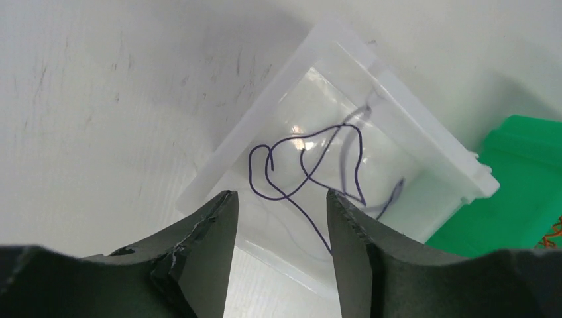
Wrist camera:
nearer the camera? the point at (101, 158) or the point at (317, 260) Answer: point at (101, 158)
nearer the camera? the point at (178, 140) or the point at (298, 228) Answer: point at (178, 140)
Need depth of the point at (519, 63) from the camera. Use centimetres. Just the number. Answer: 24.3
What's the straight distance from the point at (518, 41) over to the point at (433, 236)? Use centimetres. Just the number. Answer: 17.9
For this image, determine the depth of the point at (518, 41). Use centimetres. Just the number. Answer: 23.8
How much distance separates the camera from the point at (433, 236)? Use centimetres. Just the number. Answer: 25.1
